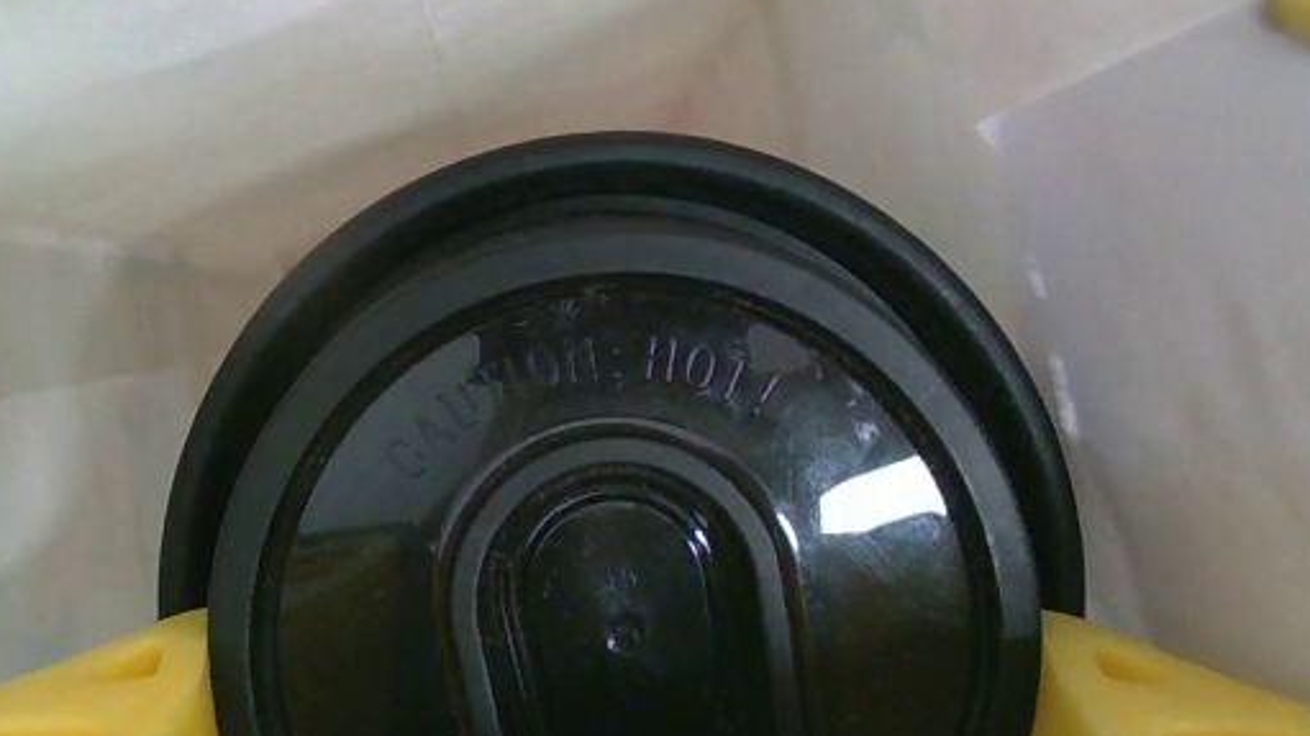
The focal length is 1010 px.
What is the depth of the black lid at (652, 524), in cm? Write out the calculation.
Real size ≈ 8.0 cm
Endpoints: (167, 528), (1072, 522)
Size in the image = sqrt((1072 - 167)^2 + (528 - 522)^2) = 905 px
Distance from the camera = focal length * real size / size in the image = 1010 * 8.0 / 905 = 8.9 cm
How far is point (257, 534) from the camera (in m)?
0.081
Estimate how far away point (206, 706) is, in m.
0.080
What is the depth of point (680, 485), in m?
0.082
